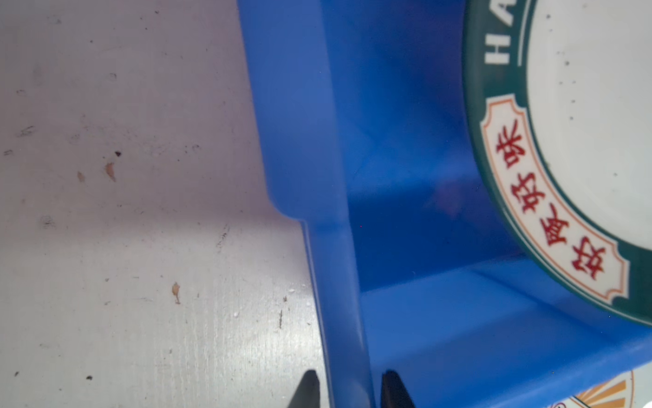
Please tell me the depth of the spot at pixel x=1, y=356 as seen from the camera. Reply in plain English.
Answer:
I'd say 16cm.
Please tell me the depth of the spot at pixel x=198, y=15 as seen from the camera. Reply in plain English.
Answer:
I'd say 16cm.
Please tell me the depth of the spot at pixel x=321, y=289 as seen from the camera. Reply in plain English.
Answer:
I'd say 8cm.
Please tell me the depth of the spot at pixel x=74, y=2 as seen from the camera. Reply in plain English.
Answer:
I'd say 15cm.
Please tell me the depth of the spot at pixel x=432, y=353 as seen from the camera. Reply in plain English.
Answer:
I'd say 12cm.
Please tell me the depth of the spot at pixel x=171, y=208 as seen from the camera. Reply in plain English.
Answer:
I'd say 16cm.
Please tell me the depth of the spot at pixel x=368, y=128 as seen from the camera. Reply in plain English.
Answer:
Approximately 17cm.
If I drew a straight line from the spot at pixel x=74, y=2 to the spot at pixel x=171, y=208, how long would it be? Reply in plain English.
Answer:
Close to 9cm.
